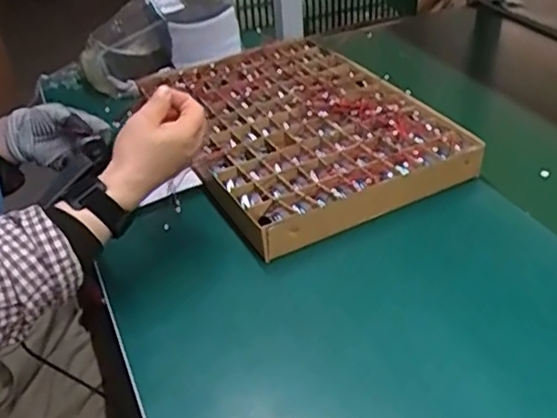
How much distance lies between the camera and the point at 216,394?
0.523m

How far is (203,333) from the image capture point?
57.4 centimetres

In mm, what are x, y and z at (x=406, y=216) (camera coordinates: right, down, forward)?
(141, 9, 690)

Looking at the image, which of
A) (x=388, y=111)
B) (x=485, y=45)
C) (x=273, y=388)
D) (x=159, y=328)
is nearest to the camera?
(x=273, y=388)

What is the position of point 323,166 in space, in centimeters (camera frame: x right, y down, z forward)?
(5.2, -4.9, 72.1)

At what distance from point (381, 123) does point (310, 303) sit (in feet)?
0.957

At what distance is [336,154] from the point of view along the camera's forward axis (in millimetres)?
736

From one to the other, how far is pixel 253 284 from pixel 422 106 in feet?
1.156

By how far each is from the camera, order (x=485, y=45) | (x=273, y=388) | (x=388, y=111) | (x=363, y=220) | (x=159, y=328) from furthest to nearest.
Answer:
(x=485, y=45) > (x=388, y=111) > (x=363, y=220) > (x=159, y=328) > (x=273, y=388)

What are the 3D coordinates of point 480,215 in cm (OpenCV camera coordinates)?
(21.8, 0.7, 67.4)

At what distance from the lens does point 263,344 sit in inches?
21.96

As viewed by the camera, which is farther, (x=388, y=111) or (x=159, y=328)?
(x=388, y=111)

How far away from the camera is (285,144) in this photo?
0.768 m

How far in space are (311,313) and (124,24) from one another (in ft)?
2.039

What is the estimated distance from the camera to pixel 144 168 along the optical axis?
1.918 ft

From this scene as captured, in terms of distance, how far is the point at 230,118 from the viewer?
0.827 metres

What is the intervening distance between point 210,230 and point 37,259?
0.207 m

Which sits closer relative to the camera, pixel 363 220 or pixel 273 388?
pixel 273 388

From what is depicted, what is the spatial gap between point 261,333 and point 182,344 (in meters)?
0.072

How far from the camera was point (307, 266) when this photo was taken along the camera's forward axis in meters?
0.643

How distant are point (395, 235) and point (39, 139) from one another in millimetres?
470

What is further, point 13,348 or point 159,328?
point 13,348

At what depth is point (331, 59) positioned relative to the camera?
38.66 inches
